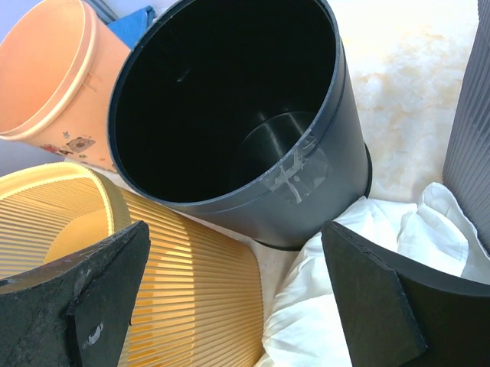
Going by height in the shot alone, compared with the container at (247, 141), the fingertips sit lower.
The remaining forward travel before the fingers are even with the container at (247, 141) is 29 cm.
